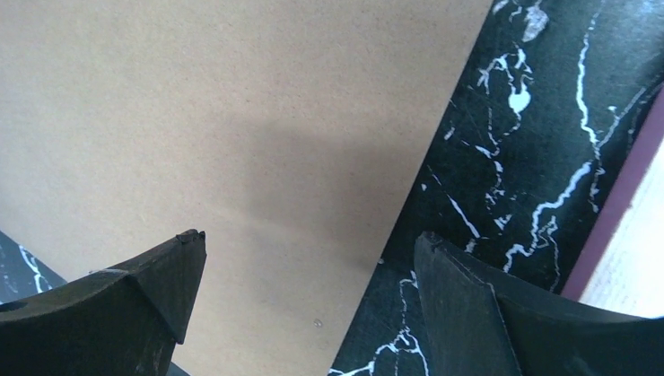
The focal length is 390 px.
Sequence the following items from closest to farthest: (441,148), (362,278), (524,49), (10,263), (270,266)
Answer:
(524,49) → (441,148) → (362,278) → (270,266) → (10,263)

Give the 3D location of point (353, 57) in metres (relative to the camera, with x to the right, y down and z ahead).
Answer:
(0.007, -0.046, 0.138)

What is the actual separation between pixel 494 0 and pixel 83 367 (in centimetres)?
13.8

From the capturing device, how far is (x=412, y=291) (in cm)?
16.2

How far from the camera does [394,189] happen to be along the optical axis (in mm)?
148

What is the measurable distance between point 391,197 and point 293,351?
109 mm

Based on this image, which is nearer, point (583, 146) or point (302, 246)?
point (583, 146)

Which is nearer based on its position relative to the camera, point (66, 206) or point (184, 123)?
point (184, 123)

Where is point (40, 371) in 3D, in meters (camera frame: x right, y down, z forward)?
(-0.048, 0.030, 0.062)

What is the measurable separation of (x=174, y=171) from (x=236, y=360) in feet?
0.391

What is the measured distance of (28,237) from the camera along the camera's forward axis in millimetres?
308

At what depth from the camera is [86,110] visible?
21.5 cm

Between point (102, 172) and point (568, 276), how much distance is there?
0.241 metres

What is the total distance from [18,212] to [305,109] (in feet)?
0.928

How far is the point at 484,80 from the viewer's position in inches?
4.87

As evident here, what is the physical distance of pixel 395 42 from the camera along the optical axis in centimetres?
12.9

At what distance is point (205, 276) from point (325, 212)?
94 millimetres

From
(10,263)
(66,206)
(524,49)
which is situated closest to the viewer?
(524,49)

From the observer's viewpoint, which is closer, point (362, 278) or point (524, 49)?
point (524, 49)

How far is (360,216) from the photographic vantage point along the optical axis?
15.8 cm

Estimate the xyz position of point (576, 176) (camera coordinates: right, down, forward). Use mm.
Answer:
(76, -4, 121)

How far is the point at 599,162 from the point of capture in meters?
0.117

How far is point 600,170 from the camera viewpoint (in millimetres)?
118
